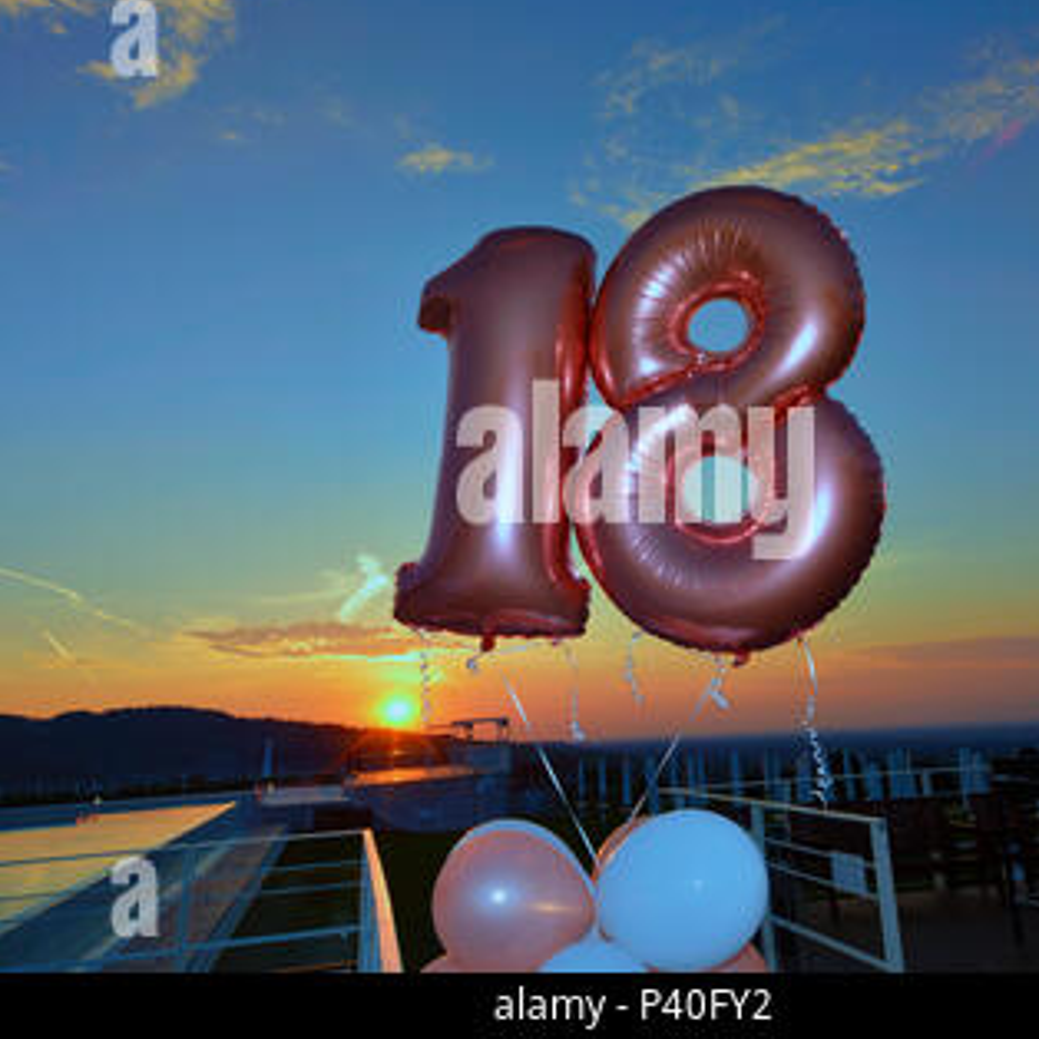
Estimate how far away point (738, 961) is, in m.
1.83
